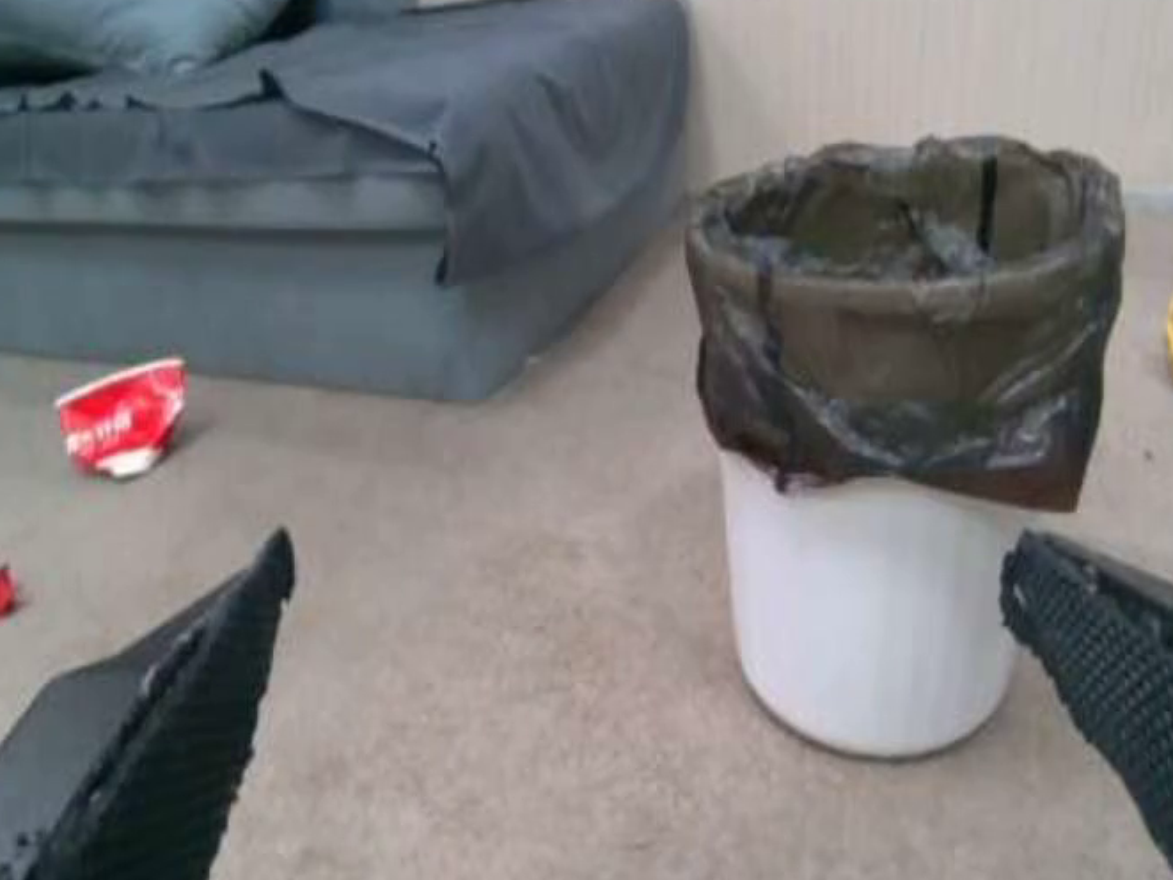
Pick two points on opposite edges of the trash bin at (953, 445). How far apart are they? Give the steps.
True size ≈ 22.8 cm
Edges: (720, 459), (1094, 437)
Size in the image = √((1094 − 720)² + (459 − 437)²) = 375 px
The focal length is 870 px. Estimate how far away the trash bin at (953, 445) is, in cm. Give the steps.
Distance from the camera = focal length × true size / size in the image = 870 × 22.8 / 375 = 52.9 cm
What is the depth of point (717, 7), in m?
1.602
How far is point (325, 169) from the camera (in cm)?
105.5
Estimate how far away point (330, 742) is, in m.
0.677
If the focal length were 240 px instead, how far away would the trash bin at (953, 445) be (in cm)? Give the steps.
Distance from the camera = focal length × true size / size in the image = 240 × 22.8 / 375 = 14.6 cm
